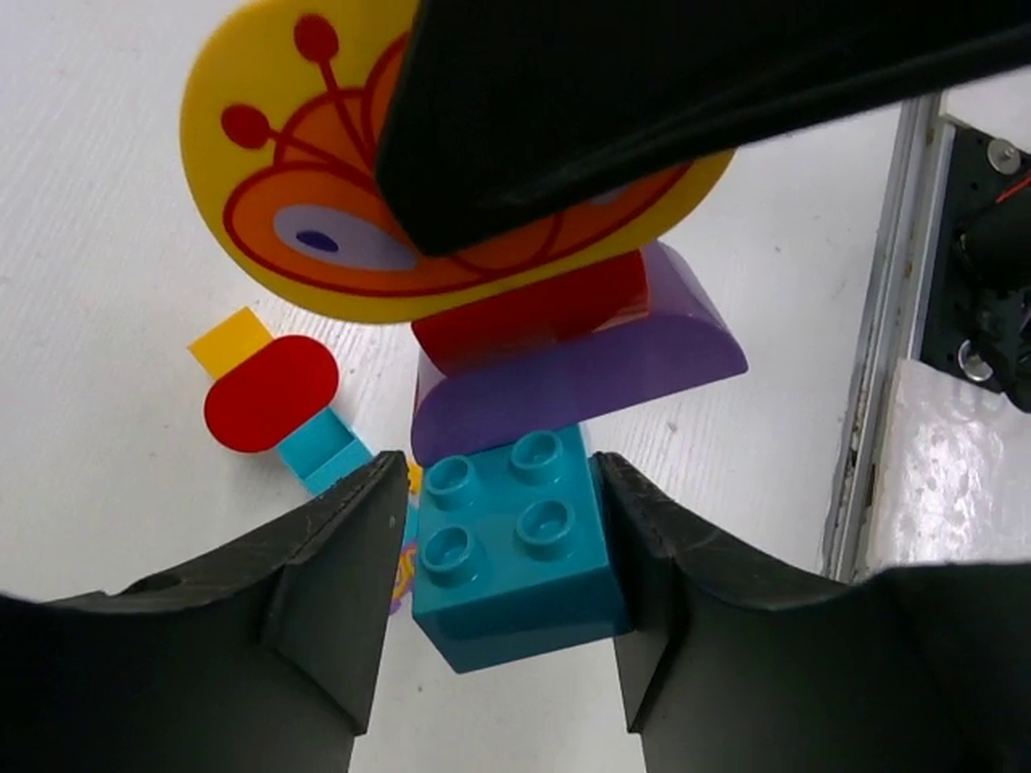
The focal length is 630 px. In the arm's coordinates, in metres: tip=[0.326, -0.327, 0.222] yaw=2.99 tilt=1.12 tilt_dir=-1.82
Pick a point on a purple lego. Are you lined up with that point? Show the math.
Purple lego: at (674, 350)
Where the gripper would land if it went straight down: (495, 464)
Gap right in the image ≈ 0.021 m
Gap up in the image ≈ 0.014 m
Image right, in the arm's axes = (cos(yaw), sin(yaw)) = (cos(2.99), sin(2.99)) = (-0.989, 0.151)
Image up, in the arm's axes = (-sin(yaw), cos(yaw)) = (-0.151, -0.989)
Move = gap right × image right + gap up × image up = 0.021 × (-0.989, 0.151) + 0.014 × (-0.151, -0.989) = (-0.023, -0.011) m
New position = tip + move = (0.326, -0.327) + (-0.023, -0.011) = (0.303, -0.338) m
Length of the move = √((-0.023)² + (-0.011)²) = 0.025 m
Lined up (within 0.02 m)? 0.025 ≥ 0.02, so no
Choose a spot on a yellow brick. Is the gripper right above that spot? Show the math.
Yellow brick: at (242, 337)
Where the gripper would land if it went straight down: (495, 464)
Gap right in the image ≈ -0.092 m
Gap up in the image ≈ 0.070 m
Image right, in the arm's axes = (cos(yaw), sin(yaw)) = (cos(2.99), sin(2.99)) = (-0.989, 0.151)
Image up, in the arm's axes = (-sin(yaw), cos(yaw)) = (-0.151, -0.989)
Move = gap right × image right + gap up × image up = -0.092 × (-0.989, 0.151) + 0.070 × (-0.151, -0.989) = (0.080, -0.083) m
New position = tip + move = (0.326, -0.327) + (0.080, -0.083) = (0.406, -0.410) m
Length of the move = √(0.080² + (-0.083)²) = 0.115 m
Lined up (within 0.02 m)? 0.115 ≥ 0.02, so no
